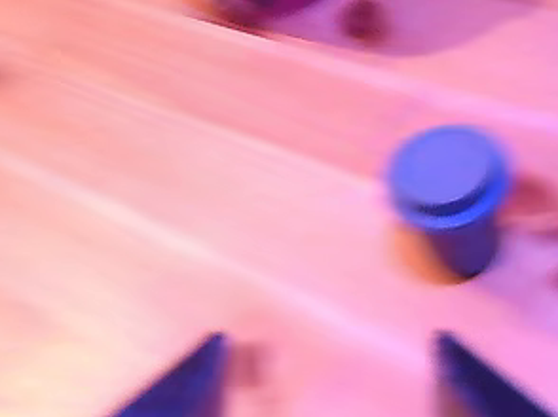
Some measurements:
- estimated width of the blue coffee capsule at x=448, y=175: 1.5in
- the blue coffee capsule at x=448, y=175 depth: 9.6in
